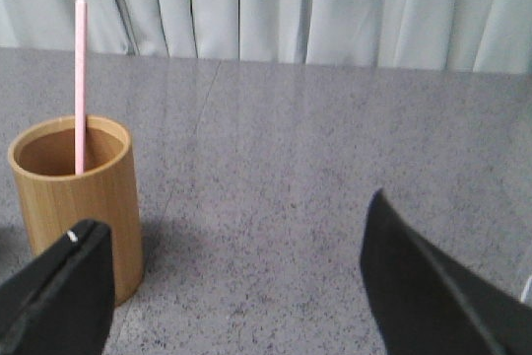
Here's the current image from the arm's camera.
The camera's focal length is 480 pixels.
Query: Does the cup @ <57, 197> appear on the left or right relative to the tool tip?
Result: Left.
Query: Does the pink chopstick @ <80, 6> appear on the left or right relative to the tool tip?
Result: Left.
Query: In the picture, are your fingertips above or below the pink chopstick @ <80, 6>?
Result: Below.
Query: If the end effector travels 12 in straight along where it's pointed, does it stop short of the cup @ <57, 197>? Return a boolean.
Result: False
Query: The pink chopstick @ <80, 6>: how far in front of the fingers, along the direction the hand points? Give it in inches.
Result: Approximately 10.8 in.
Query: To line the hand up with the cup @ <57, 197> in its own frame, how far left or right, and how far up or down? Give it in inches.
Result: 4.3 in to the left and 3.3 in down.
